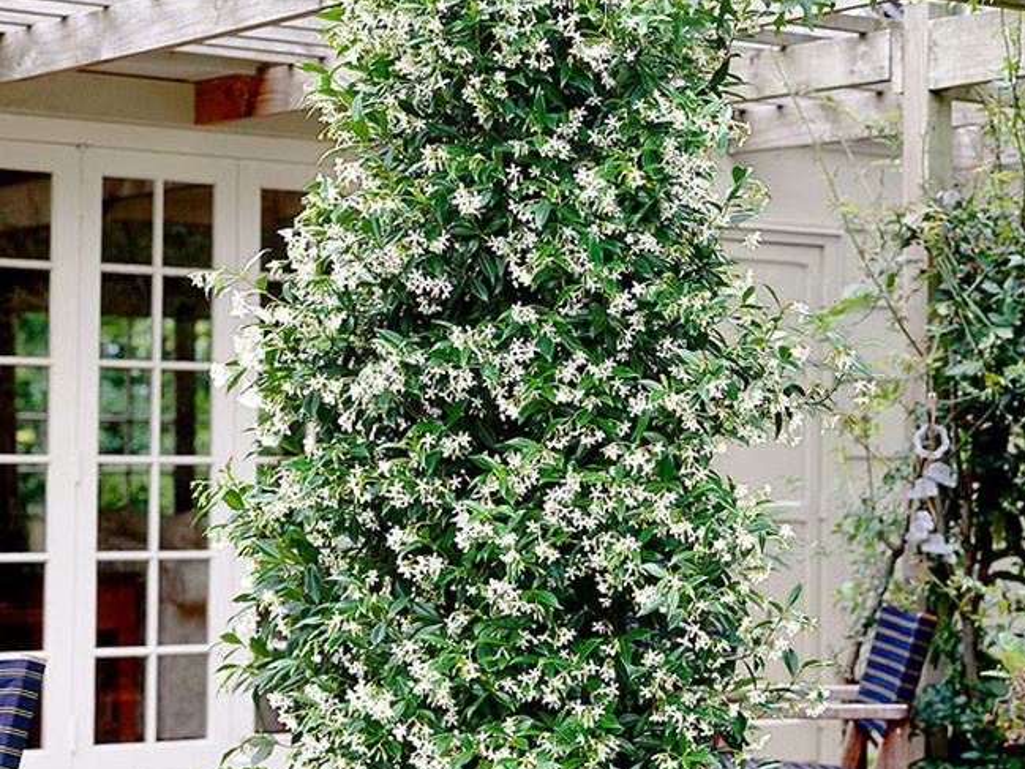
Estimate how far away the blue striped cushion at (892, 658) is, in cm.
577.7
